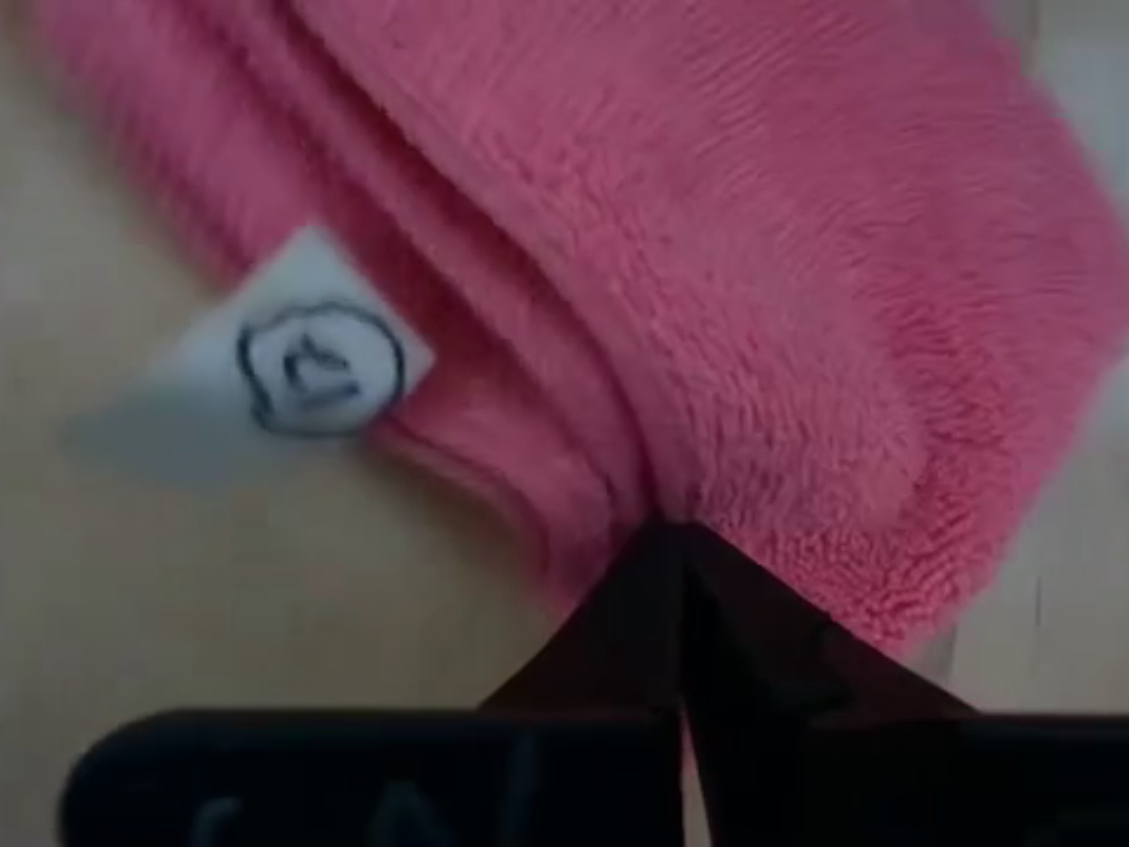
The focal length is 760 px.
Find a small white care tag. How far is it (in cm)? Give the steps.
Position in the image: (302, 361)
Opposite edges: (153, 479), (377, 292)
Size in the image = √((377 - 153)² + (479 - 292)²) = 292 px
Physical size ≈ 3.5 cm
Depth = focal length · physical size / size in the image = 760 · 3.5 / 292 = 9.1 cm
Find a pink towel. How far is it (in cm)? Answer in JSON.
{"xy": [730, 224], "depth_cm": 13.0}
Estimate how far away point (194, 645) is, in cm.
8.5
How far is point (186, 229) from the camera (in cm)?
9.2
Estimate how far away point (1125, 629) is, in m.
0.182
